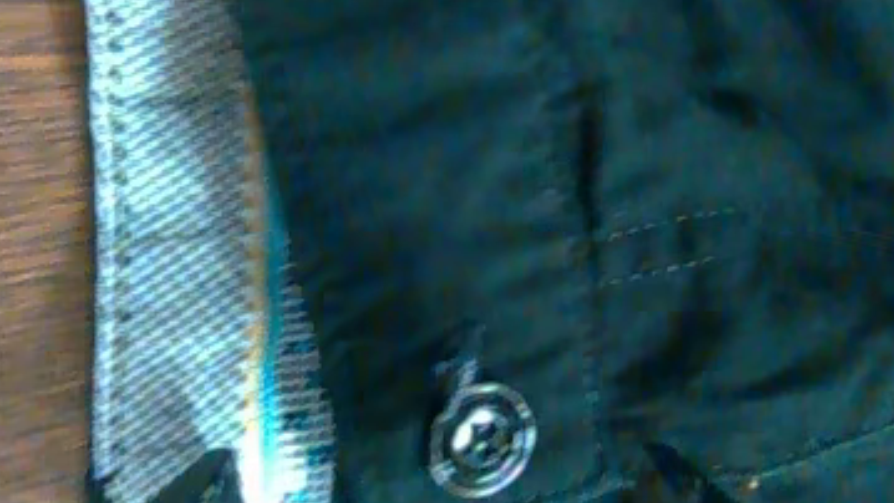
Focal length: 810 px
If a gripper meant to grasp the rightmost of the metal snap at (481, 439) or the pale strip at (155, 202) in the image slipped onto the other one, which did it end up grasping?
=> the pale strip
To stop the pale strip at (155, 202) from being pushed sideways into the metal snap at (481, 439), which side of the pale strip at (155, 202) should a stopper go on, right or left, as the camera sees it?
=> right
